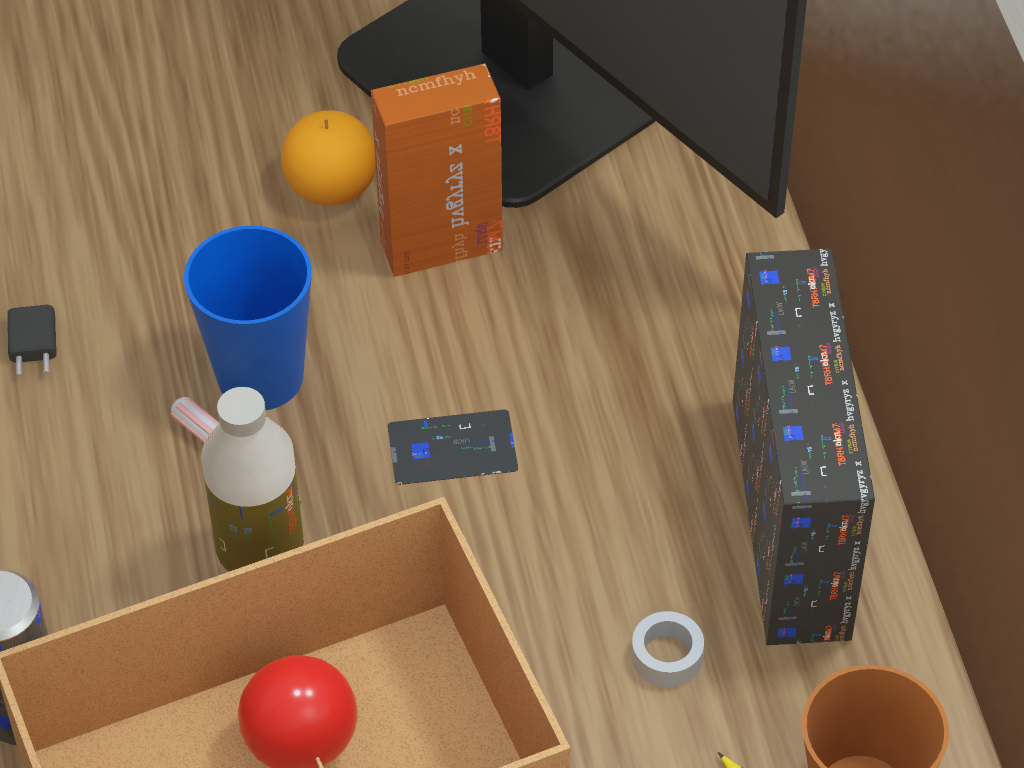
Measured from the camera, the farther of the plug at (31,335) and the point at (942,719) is the plug at (31,335).
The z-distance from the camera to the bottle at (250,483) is 6.0 feet.
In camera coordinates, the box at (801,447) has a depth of 5.9 feet.
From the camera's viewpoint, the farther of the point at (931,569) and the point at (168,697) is the point at (931,569).
